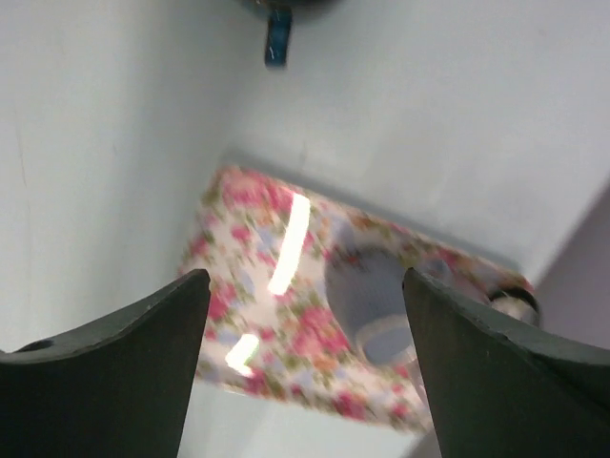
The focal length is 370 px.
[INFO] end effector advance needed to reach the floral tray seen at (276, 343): 6.0cm
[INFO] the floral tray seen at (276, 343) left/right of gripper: left
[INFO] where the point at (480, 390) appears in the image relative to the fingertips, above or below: below
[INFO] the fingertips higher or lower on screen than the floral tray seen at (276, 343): higher
